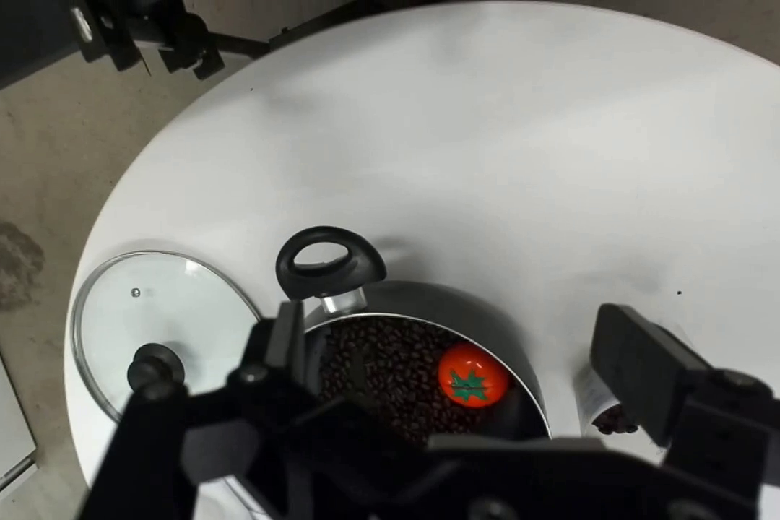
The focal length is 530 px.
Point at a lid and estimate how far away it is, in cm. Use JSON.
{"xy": [170, 310], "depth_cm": 58.3}
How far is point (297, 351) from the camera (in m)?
0.130
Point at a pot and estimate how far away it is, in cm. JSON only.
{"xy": [469, 318], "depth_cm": 42.5}
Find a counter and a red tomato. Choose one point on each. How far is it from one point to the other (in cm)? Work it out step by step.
Counter: pixel (498, 123), depth ~ 43.1 cm
Red tomato: pixel (473, 375), depth ~ 45.9 cm
Gap across the image ~ 21.3 cm
Depth gap = 45.9 - 43.1 = 2.8 cm
Total distance = sqrt(gap across the image**2 + depth gap**2) = sqrt(21.3**2 + 2.8**2) = 21.5 cm
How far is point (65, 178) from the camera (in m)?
1.553
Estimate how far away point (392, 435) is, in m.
0.090
